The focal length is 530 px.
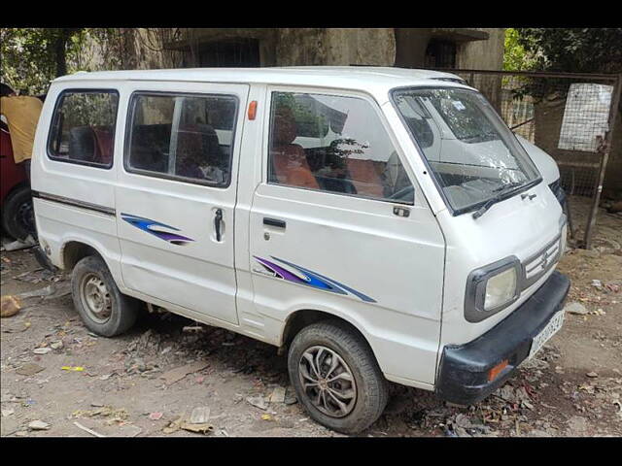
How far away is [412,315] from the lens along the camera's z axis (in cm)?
258

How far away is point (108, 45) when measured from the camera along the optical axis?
10.1 m

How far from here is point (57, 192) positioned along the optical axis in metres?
4.16

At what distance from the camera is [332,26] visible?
7.00 metres

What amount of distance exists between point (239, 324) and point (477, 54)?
8643mm

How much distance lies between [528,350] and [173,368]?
2463 millimetres

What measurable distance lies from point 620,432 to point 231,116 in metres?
2.99

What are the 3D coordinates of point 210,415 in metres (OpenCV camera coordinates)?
(-0.63, 1.14, 3.29)

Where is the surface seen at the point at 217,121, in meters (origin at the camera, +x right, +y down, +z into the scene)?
(-0.58, -0.69, 3.26)

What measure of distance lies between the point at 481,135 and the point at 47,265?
3759 millimetres

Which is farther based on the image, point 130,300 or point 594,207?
point 594,207

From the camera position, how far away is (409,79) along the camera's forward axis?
2.98m

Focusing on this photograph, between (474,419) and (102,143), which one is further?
(102,143)

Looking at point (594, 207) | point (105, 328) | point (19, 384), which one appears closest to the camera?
point (19, 384)

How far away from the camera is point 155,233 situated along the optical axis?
139 inches

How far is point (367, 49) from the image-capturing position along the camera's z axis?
841 centimetres

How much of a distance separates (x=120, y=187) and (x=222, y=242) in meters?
1.00

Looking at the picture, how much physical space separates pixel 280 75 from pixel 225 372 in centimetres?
212

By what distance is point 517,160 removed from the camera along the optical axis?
3.33 m

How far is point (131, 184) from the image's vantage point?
11.9ft

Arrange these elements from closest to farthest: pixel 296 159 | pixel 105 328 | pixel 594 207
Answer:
pixel 296 159 → pixel 105 328 → pixel 594 207

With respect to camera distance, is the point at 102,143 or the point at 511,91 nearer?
the point at 102,143

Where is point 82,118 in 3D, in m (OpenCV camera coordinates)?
(-1.77, -0.88, 4.09)
